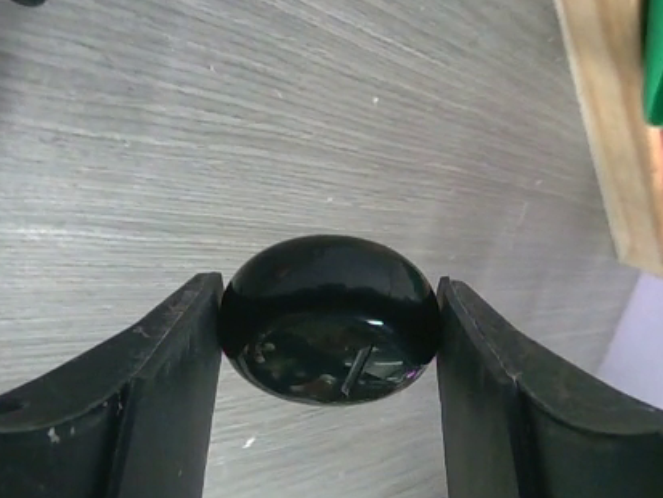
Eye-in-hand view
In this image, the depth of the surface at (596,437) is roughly 2.3 in.
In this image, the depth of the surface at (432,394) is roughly 18.4 in.
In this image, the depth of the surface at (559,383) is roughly 3.4 in.
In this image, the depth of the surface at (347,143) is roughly 11.7 in.
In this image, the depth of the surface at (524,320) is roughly 21.4 in.
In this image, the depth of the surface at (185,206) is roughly 9.7 in.
